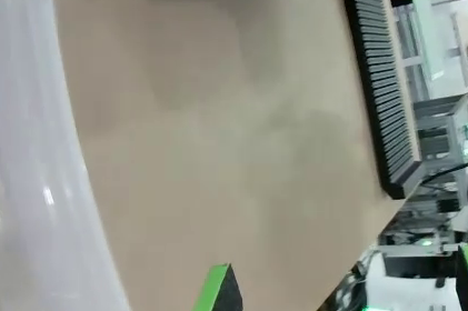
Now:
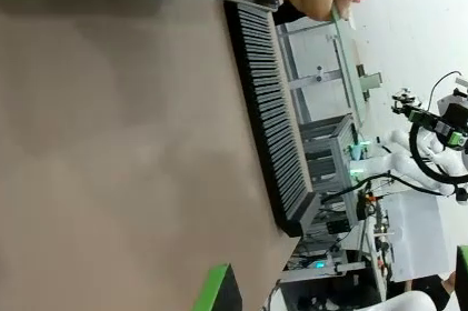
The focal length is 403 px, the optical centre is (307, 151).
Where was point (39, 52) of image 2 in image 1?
[174, 20]
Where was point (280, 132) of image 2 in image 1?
[390, 101]
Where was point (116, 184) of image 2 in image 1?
[236, 131]
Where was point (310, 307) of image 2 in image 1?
hidden
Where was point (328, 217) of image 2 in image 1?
[439, 195]
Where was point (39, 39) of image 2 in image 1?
[174, 9]
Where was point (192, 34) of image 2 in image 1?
[309, 8]
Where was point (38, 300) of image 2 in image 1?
[161, 216]
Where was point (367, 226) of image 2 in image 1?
out of view
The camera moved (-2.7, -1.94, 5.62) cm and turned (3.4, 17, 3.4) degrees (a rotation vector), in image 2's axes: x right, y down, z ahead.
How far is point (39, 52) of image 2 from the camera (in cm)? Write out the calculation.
Match in image 1: (174, 20)
Lens distortion: too large to triangulate
Depth ≈ 27.3 cm
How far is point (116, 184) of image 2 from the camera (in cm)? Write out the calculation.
Match in image 1: (236, 131)
Lens distortion: too large to triangulate
Depth ≈ 34.7 cm
